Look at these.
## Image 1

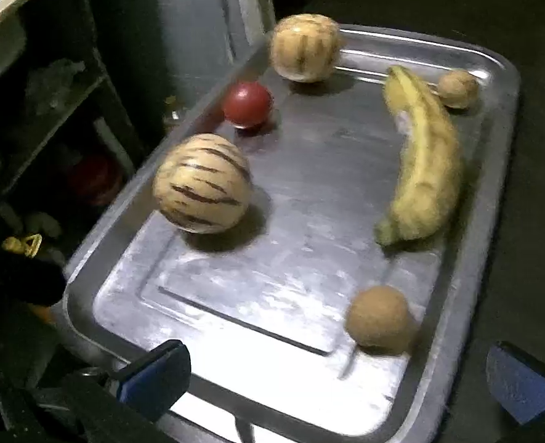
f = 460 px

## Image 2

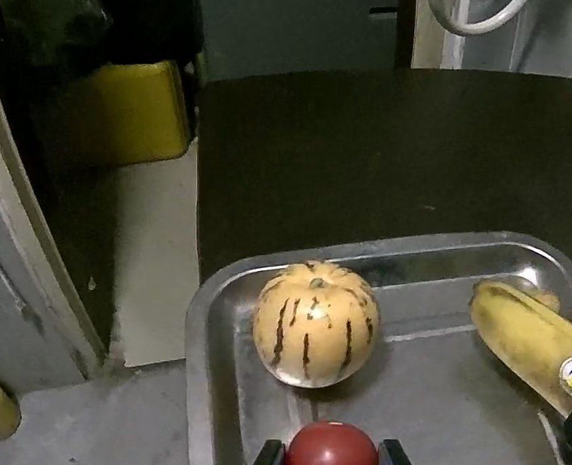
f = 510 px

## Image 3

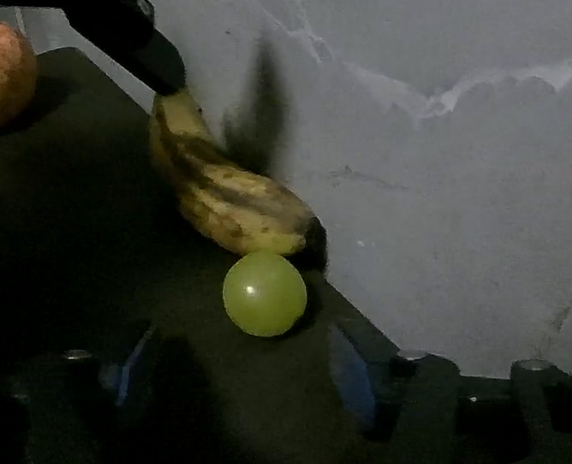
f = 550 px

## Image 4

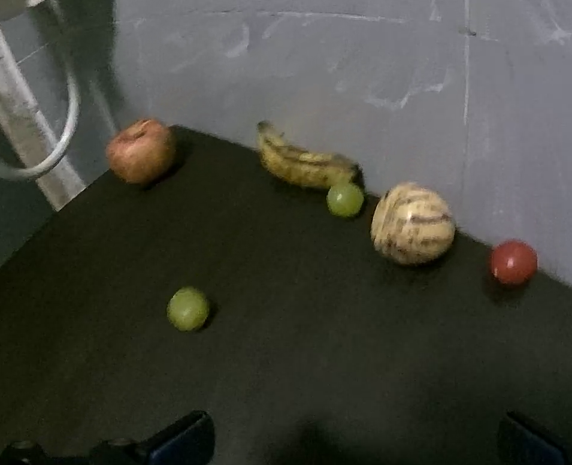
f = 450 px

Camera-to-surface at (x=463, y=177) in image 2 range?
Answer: approximately 34.4 centimeters
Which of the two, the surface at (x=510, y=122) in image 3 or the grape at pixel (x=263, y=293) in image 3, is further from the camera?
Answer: the grape at pixel (x=263, y=293) in image 3
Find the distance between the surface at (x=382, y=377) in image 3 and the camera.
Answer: approximately 9.8 centimeters
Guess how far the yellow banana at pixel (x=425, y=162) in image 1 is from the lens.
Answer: approximately 22.1 centimeters
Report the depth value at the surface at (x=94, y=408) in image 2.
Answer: approximately 105.3 centimeters
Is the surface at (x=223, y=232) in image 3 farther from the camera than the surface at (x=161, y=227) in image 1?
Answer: no
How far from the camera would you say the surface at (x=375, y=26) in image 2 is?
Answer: approximately 109.9 centimeters
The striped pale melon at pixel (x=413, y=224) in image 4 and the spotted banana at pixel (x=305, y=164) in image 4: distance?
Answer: approximately 12.0 centimeters
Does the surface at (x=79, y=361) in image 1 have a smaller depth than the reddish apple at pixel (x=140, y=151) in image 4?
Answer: yes
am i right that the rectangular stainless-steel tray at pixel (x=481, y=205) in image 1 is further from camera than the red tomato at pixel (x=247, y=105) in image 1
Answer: no
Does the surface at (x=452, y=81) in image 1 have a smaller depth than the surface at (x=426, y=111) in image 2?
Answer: yes
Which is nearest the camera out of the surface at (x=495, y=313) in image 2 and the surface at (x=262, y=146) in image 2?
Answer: the surface at (x=495, y=313) in image 2
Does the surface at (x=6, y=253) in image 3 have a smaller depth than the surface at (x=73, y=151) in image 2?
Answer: yes
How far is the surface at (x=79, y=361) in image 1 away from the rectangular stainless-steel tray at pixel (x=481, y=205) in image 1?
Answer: approximately 22.6 centimeters
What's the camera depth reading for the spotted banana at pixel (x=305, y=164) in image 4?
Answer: approximately 34.5 centimeters
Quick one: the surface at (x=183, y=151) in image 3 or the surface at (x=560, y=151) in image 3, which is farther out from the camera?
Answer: the surface at (x=183, y=151) in image 3
